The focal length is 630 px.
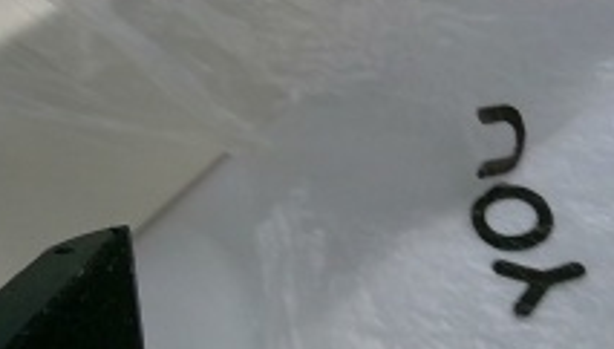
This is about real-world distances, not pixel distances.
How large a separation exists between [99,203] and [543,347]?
0.523 ft

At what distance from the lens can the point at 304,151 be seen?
0.241 metres

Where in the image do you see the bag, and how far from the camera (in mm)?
(379, 105), 255 mm

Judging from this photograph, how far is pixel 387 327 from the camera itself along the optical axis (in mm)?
193

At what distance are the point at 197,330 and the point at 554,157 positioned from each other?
144 millimetres

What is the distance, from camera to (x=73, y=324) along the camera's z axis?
7.9 cm

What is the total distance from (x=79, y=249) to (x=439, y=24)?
9.07 inches

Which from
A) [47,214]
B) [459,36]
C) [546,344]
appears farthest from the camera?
[459,36]

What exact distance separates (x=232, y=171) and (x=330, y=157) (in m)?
0.037

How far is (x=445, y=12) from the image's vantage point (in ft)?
0.955

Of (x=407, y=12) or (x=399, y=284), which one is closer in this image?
(x=399, y=284)

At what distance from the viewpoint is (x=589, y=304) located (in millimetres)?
193

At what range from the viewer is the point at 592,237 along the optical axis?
20.8 centimetres

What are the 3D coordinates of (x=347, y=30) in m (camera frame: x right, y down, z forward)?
(0.018, -0.063, 0.285)

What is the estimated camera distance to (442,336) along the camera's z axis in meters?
0.190

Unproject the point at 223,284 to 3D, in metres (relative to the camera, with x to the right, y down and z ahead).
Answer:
(-0.027, 0.037, 0.208)

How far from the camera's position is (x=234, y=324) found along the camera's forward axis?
7.79 inches

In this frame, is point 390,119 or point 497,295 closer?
point 497,295
